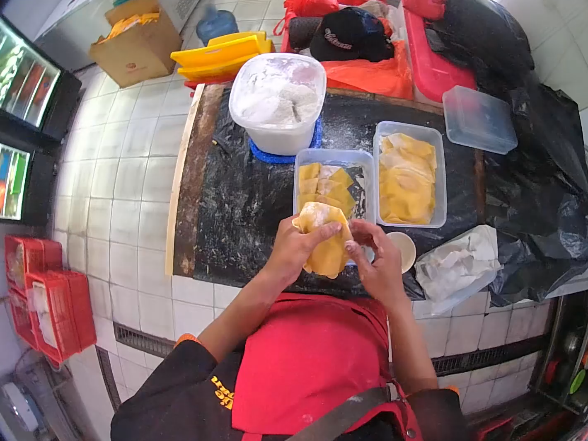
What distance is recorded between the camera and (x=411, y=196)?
49.9cm

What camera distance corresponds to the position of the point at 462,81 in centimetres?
56.6

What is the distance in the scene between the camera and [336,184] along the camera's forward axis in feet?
1.831

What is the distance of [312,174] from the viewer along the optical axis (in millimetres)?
560

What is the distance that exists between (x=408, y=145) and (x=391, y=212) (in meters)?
0.175

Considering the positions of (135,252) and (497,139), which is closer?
(497,139)

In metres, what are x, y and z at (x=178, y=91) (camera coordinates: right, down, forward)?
(-0.861, -0.903, 1.527)

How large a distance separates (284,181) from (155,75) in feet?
5.620

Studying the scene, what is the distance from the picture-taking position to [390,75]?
2.143 ft

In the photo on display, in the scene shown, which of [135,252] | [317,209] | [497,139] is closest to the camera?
[317,209]

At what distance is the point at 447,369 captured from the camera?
130.1 cm

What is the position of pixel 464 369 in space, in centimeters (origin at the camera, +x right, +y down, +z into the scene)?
(116.5, 108.2, 128.8)

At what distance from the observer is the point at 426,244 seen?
55.5cm

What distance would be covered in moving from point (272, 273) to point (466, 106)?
2.033 feet

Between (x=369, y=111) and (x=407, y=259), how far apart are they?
1.225 ft

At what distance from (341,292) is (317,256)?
7.49 inches

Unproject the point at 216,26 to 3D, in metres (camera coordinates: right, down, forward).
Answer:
(-0.534, -1.179, 1.186)

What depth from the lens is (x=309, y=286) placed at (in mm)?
546

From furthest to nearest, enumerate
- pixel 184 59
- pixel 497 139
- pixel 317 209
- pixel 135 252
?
pixel 135 252 → pixel 184 59 → pixel 497 139 → pixel 317 209

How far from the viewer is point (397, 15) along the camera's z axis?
738 millimetres

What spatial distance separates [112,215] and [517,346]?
3.257m

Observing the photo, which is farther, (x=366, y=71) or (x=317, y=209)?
(x=366, y=71)

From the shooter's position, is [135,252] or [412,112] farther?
[135,252]
